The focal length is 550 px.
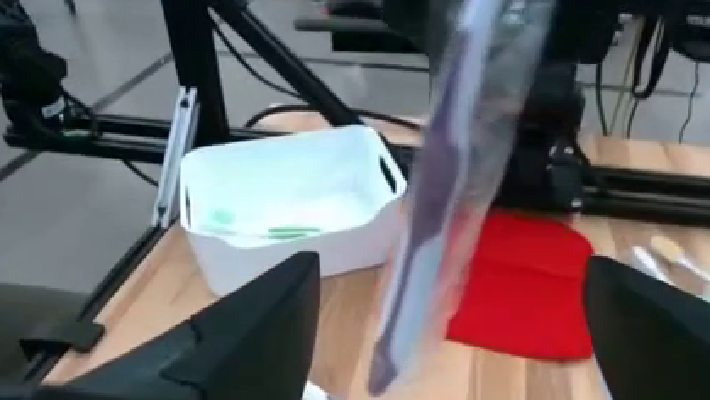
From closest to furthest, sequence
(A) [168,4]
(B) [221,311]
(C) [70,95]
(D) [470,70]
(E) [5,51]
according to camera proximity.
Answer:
1. (B) [221,311]
2. (D) [470,70]
3. (A) [168,4]
4. (E) [5,51]
5. (C) [70,95]

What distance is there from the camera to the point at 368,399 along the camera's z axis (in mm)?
414

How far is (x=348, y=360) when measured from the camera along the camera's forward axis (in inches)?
17.43

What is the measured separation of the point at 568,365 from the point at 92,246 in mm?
1757

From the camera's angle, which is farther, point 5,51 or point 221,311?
point 5,51

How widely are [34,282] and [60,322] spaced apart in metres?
1.451

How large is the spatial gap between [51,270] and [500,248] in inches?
65.23

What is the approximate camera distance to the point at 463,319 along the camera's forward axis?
1.533 feet

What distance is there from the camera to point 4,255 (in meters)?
1.844

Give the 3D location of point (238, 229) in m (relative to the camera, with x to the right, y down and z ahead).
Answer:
(-0.116, 0.029, 0.566)

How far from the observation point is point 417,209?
0.387 feet

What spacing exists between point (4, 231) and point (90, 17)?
2.190 metres

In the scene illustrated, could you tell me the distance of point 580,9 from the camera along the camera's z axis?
0.153 meters

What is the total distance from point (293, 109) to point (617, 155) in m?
0.431

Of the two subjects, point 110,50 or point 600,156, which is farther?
point 110,50

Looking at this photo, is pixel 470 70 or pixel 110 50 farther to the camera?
pixel 110 50

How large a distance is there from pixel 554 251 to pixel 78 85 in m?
2.871

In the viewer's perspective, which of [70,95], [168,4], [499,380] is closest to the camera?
[499,380]

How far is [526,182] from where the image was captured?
1.889 ft

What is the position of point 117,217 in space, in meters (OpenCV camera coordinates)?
(-0.816, 0.060, 1.979)

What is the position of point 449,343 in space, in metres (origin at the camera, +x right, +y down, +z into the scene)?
(0.079, 0.118, 0.453)

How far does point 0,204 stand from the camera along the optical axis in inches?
81.58

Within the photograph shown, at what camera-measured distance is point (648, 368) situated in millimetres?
80
